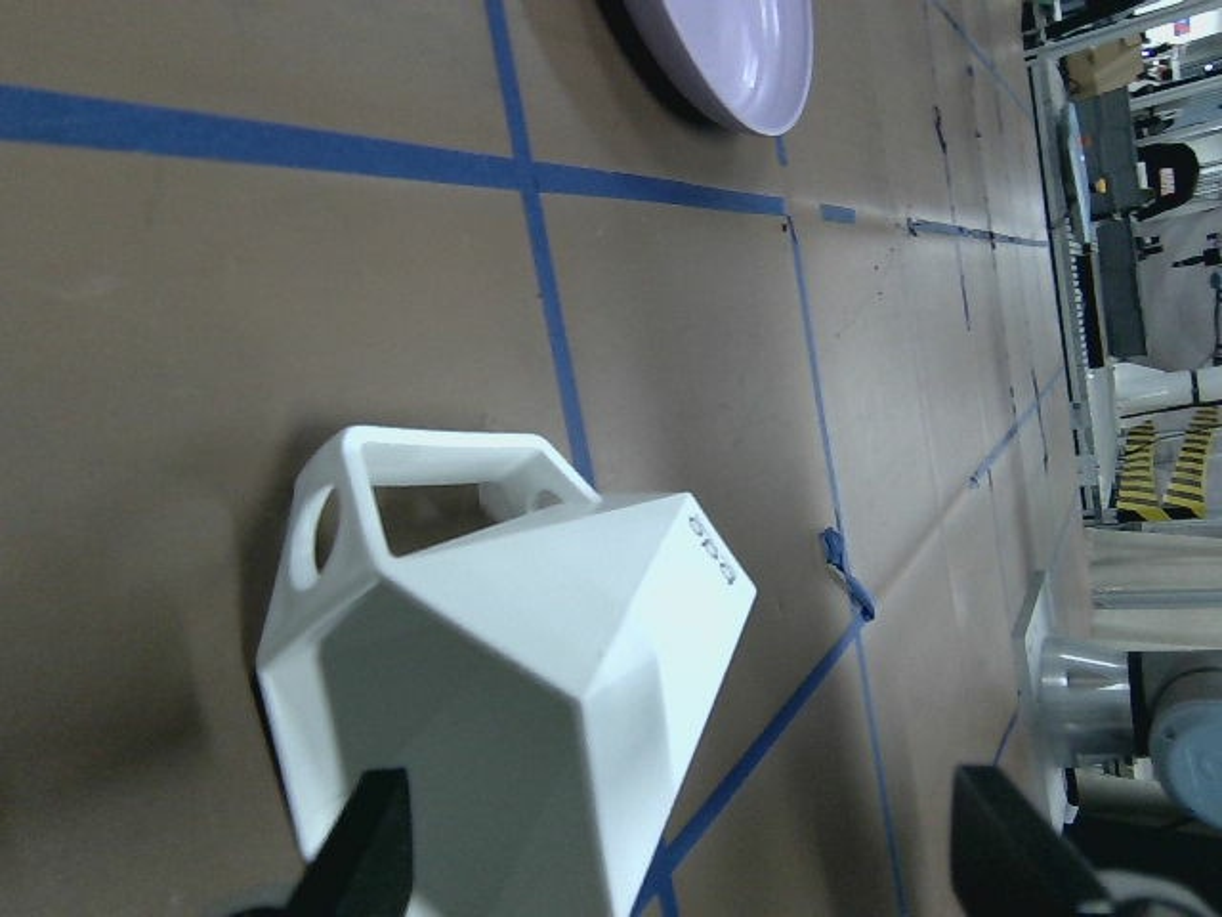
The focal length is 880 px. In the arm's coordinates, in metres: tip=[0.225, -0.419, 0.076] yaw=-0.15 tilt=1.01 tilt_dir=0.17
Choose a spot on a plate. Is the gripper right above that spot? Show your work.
Plate: pixel (736, 56)
Going straight down, the gripper lands at: (651, 775)
Offset right in the image ≈ 0.204 m
Offset up in the image ≈ 0.288 m
Image right, in the arm's axes = (cos(yaw), sin(yaw)) = (cos(-0.15), sin(-0.15)) = (0.989, -0.149)
Image up, in the arm's axes = (-sin(yaw), cos(yaw)) = (0.149, 0.989)
Move = offset right × image right + offset up × image up = 0.204 × (0.989, -0.149) + 0.288 × (0.149, 0.989) = (0.245, 0.254) m
Target = tip + move = (0.225, -0.419) + (0.245, 0.254) = (0.470, -0.165) m
Distance to move = √(0.245² + 0.254²) = 0.353 m
Lined up (within 0.02 m)? 0.353 ≥ 0.02, so no
